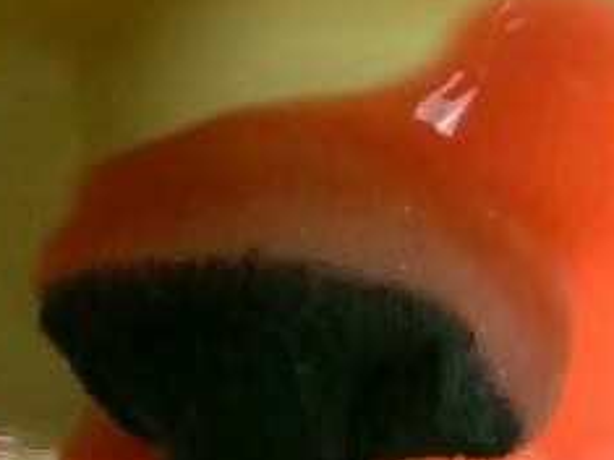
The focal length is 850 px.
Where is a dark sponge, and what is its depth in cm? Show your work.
Position in the image: (286, 367)
Edges: (129, 430), (437, 305)
Size in pixels = √((437 − 129)² + (430 − 305)²) = 332 px
Physical size ≈ 3.5 cm
Depth = focal length × physical size ÷ size in pixels = 850 × 3.5 ÷ 332 = 9.0 cm
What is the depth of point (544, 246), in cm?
9.3
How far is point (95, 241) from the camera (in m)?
0.088
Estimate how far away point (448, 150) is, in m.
0.090
